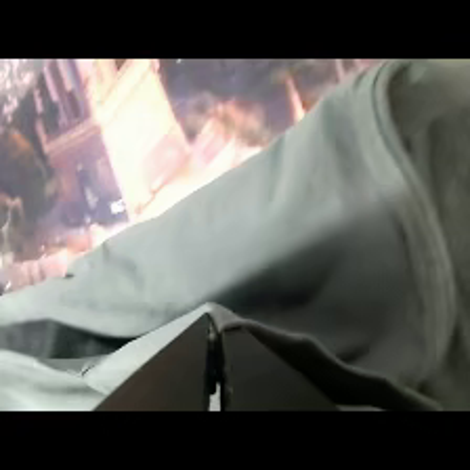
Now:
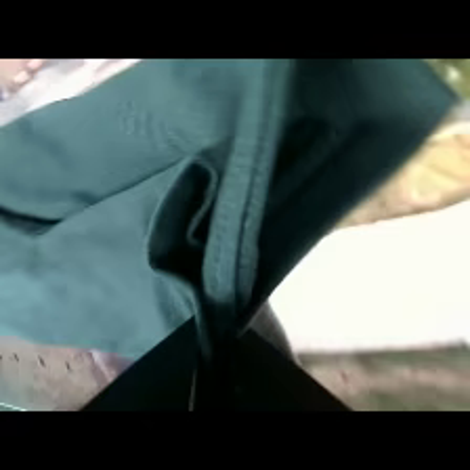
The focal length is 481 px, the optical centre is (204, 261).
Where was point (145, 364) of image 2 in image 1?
on the gripper
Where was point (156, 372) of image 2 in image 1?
on the gripper
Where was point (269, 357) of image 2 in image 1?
on the gripper
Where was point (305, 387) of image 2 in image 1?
on the gripper
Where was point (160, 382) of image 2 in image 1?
on the gripper
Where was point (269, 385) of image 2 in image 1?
on the gripper
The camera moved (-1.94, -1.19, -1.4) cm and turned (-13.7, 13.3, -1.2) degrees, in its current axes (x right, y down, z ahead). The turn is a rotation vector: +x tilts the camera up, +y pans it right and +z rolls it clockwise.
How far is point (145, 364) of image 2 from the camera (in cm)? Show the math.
Same point in image 1: it moves with the camera, so can't triangulate
Depth by eye ≈ 14.5 cm
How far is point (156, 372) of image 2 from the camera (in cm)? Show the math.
Same point in image 1: it moves with the camera, so can't triangulate
Depth by eye ≈ 14.0 cm
